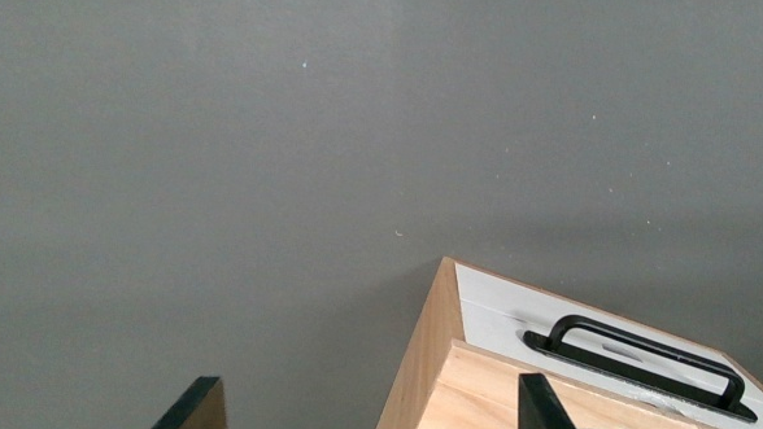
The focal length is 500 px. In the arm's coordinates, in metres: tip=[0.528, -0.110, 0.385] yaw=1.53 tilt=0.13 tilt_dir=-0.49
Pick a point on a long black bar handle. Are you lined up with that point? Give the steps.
Long black bar handle: pixel (728, 401)
Going straight down, the gripper lands at: (415, 202)
Offset right in the picture: about 0.266 m
Offset up in the picture: about -0.146 m
Picture right, in the arm's axes = (cos(yaw), sin(yaw)) = (cos(1.53), sin(1.53)) = (0.041, 0.999)
Picture up, in the arm's axes = (-sin(yaw), cos(yaw)) = (-0.999, 0.041)
Move = offset right * picture right + offset up * picture up = 0.266 * (0.041, 0.999) + (-0.146) * (-0.999, 0.041) = (0.157, 0.260) m
New position = tip + move = (0.528, -0.110) + (0.157, 0.260) = (0.685, 0.150) m
Length of the move = sqrt(0.157^2 + 0.260^2) = 0.304 m
Lined up (within 0.02 m)? 0.304 >= 0.02, so no
